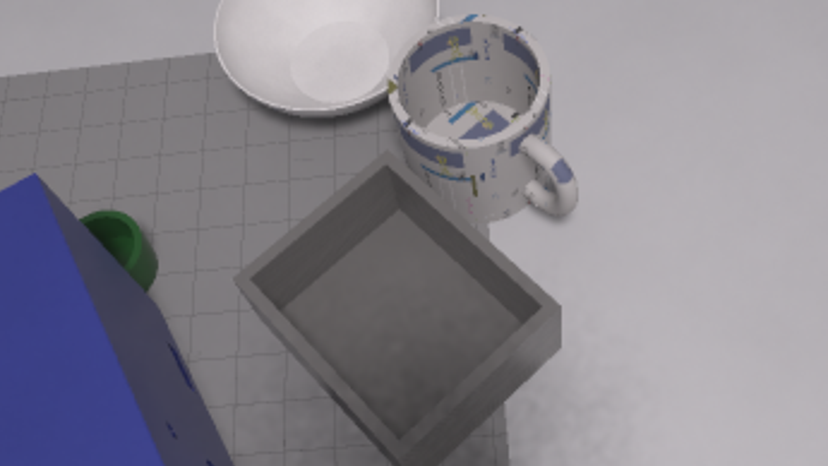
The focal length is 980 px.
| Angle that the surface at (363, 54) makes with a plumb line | 90 deg |
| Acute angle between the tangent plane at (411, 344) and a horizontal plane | 0 deg |
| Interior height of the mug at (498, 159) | 6.4 centimetres |
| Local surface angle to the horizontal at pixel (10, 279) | 0 deg |
